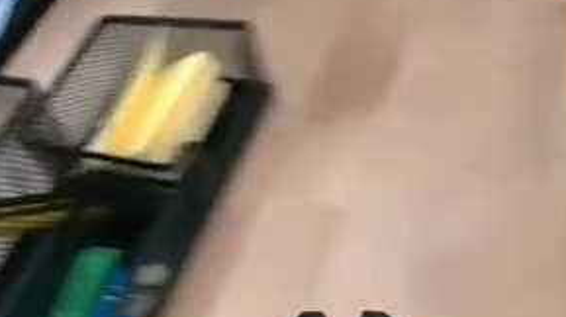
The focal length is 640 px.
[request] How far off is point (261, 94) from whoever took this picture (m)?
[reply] 0.384 meters
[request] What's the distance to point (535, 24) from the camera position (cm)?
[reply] 39.1 centimeters
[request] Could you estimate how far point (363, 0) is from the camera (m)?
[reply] 0.444 meters
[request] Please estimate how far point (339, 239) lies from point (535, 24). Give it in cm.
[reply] 18.6 centimeters
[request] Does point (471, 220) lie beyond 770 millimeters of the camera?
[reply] no
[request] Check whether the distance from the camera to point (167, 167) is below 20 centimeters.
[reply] no
